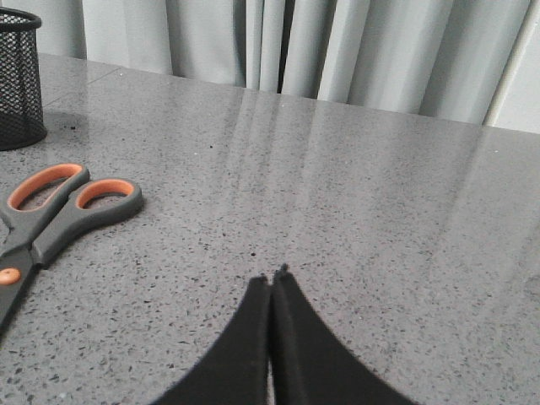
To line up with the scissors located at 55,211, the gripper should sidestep left.
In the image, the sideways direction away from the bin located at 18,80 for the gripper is right.
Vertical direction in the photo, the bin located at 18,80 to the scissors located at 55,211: down.
